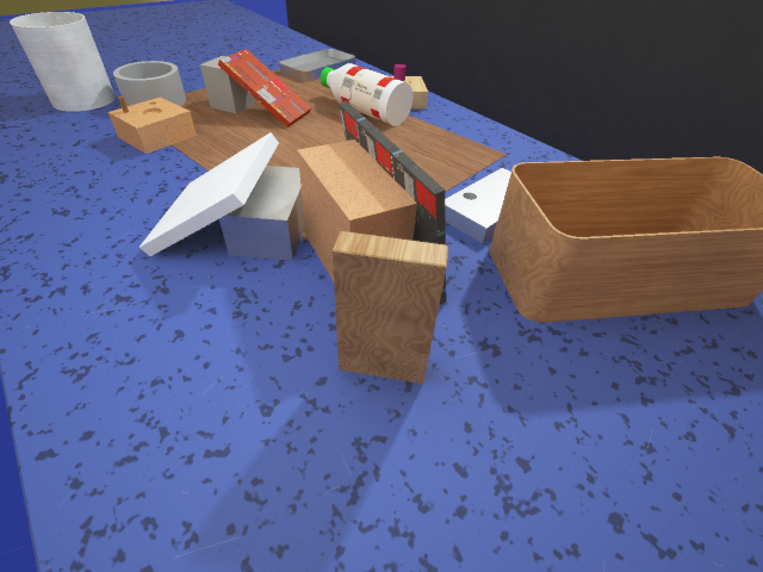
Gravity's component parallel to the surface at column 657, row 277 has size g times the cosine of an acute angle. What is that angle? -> approx. 0°
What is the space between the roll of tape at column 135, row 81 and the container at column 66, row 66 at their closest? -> approx. 2.3 centimeters
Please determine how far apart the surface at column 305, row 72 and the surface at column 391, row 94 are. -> approx. 24.7 centimeters
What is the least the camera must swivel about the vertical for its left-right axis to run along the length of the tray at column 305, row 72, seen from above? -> approx. 49°
